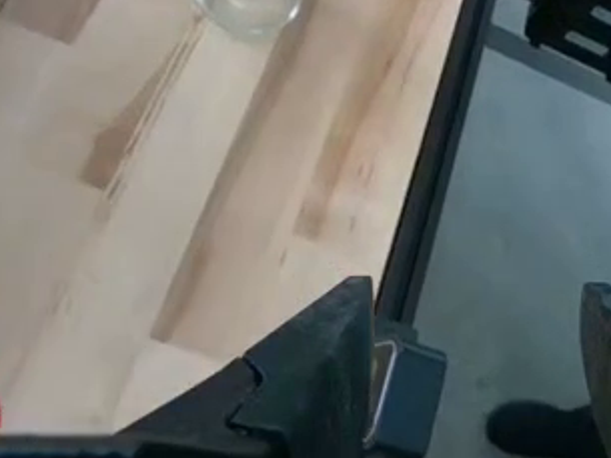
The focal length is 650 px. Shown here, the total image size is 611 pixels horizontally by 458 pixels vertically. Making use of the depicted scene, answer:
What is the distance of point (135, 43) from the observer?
13.65 inches

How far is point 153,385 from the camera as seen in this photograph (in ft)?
0.989

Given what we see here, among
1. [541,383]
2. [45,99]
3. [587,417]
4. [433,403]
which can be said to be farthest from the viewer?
[541,383]

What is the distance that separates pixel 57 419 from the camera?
0.292m

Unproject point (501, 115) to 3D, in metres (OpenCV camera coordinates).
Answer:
(0.438, -0.255, 1.392)

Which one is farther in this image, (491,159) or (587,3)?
(491,159)

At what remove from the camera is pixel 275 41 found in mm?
362

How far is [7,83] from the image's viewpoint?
12.92 inches

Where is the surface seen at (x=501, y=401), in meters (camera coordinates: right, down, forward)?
(0.374, 0.330, 1.205)

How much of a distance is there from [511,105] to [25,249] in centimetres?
127.5

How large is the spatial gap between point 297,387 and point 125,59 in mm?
304

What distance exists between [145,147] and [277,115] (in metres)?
0.068

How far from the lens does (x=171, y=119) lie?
338 mm

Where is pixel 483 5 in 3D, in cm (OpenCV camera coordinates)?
(11.5, -14.5, 40.0)

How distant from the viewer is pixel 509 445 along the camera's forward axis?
3.833 ft

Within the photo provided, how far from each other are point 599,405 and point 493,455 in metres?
1.189

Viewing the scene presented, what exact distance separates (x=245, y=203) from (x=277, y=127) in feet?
0.150

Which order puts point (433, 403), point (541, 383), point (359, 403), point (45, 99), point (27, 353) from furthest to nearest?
point (541, 383), point (45, 99), point (27, 353), point (433, 403), point (359, 403)

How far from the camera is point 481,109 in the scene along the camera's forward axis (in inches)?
54.52

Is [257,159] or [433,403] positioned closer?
[433,403]

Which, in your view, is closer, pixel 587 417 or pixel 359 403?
pixel 359 403

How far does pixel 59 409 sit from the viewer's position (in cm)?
29.3

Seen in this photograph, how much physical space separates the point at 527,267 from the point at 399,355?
1109 mm
